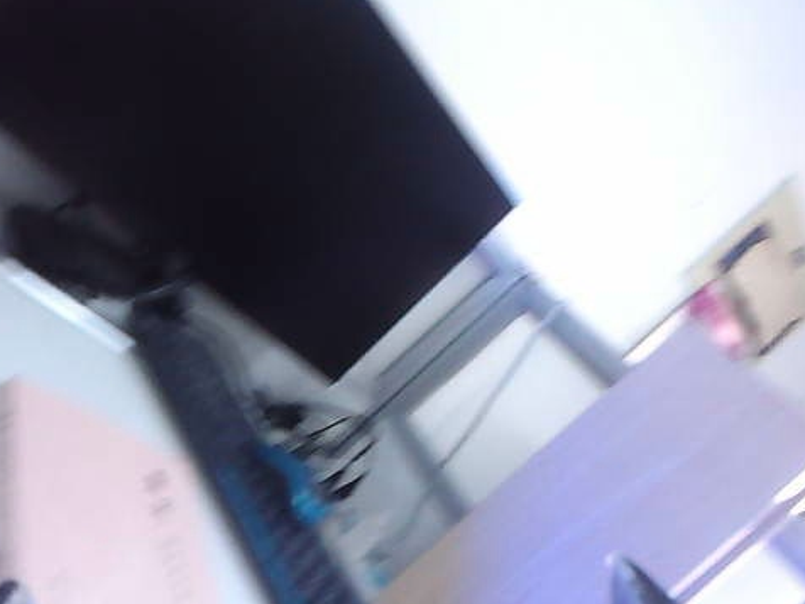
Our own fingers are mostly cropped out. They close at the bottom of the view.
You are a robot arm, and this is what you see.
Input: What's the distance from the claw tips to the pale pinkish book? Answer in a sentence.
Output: The separation between the fingertips and the pale pinkish book measures 43.7 cm.
